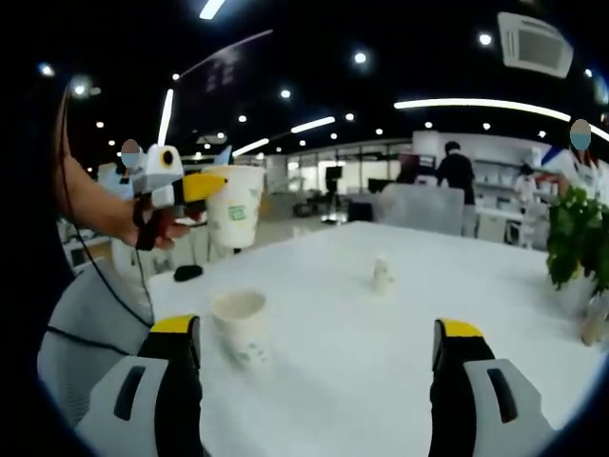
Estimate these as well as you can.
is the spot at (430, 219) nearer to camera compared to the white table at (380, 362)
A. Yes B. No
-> B
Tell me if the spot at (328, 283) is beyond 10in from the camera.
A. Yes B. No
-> A
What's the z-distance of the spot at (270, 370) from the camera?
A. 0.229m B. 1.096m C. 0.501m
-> A
